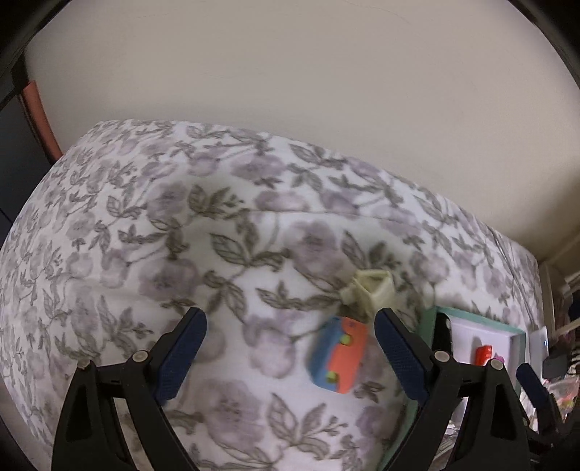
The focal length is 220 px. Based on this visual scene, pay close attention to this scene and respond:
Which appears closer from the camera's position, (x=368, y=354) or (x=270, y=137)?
(x=368, y=354)

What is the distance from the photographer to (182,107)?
0.358 m

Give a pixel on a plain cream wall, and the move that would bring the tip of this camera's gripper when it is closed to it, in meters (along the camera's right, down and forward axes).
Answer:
(290,91), offset (0.003, -0.286, 0.159)

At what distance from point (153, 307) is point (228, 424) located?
0.463 ft

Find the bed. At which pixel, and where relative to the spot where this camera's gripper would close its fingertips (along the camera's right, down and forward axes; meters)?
(145,225), offset (-0.188, -0.066, 0.117)

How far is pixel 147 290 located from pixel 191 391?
0.118 meters

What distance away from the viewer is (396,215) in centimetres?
28.4

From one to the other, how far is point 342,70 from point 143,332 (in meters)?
0.417

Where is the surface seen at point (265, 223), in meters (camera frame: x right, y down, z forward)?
(-0.027, -0.031, 0.260)

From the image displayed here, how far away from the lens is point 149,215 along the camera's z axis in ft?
0.836

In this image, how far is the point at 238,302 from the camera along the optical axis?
214 mm

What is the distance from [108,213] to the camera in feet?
0.826

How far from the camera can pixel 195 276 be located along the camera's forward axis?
0.729 ft

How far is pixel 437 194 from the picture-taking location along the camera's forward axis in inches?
12.65

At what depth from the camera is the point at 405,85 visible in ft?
0.722

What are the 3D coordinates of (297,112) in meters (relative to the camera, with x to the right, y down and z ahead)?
(0.014, -0.225, 0.317)

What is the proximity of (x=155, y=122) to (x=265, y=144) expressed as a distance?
0.942 ft

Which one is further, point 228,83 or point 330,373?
point 228,83

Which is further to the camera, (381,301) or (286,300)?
(286,300)
